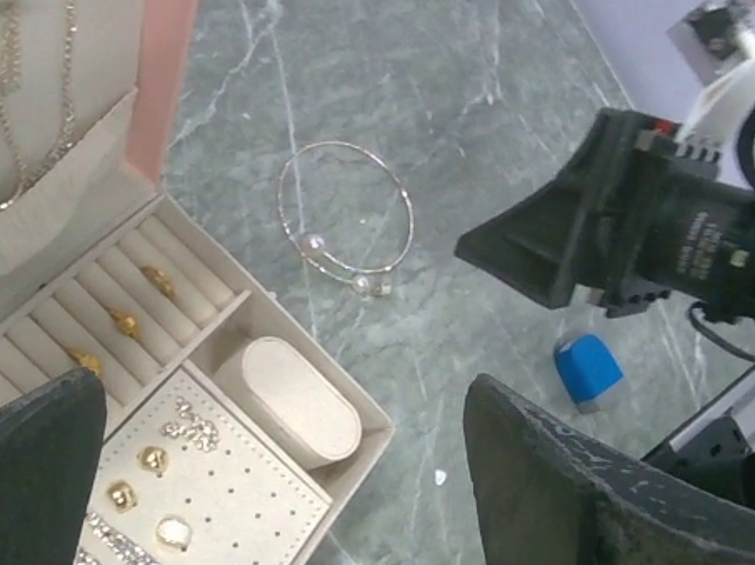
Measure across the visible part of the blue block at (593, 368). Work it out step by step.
Real size ≈ 4.4 cm
Edge pixels: (564, 384), (614, 358)
Apparent size = sqrt((614 - 564)^2 + (384 - 358)^2) = 56 px
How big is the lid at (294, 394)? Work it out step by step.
Real size ≈ 7.2 cm
Edge pixels: (246, 346), (352, 452)
Apparent size = sqrt((352 - 246)^2 + (452 - 346)^2) = 150 px
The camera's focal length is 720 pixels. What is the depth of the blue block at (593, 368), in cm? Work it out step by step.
Distance from the camera = focal length * real size / apparent size = 720 * 4.4 / 56 = 56.6 cm
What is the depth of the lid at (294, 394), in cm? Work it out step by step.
Distance from the camera = focal length * real size / apparent size = 720 * 7.2 / 150 = 34.6 cm
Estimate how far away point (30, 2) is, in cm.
21.6
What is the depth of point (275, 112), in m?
0.508
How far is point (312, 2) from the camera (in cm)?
56.4
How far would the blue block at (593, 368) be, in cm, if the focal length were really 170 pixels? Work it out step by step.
Distance from the camera = focal length * real size / apparent size = 170 * 4.4 / 56 = 13.4 cm
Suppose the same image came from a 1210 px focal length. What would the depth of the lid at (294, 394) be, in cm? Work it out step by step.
Distance from the camera = focal length * real size / apparent size = 1210 * 7.2 / 150 = 58.1 cm
